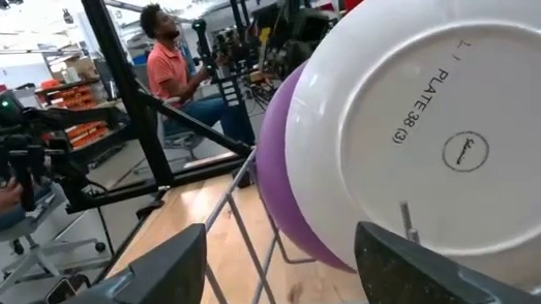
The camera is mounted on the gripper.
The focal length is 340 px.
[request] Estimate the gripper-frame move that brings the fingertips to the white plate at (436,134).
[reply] 9.0 cm right, then 1.8 cm up, then 8.2 cm forward.
